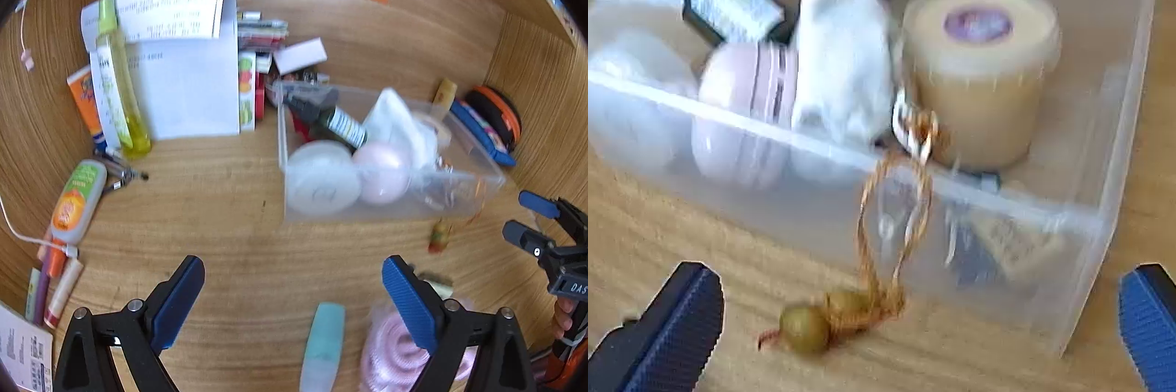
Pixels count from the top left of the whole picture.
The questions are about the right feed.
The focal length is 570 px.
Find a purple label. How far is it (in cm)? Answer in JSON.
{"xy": [979, 23], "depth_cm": 23.8}
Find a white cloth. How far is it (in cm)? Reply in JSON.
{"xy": [839, 56], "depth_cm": 20.8}
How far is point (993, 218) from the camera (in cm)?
15.9
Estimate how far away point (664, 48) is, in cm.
24.3
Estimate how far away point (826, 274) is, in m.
0.23
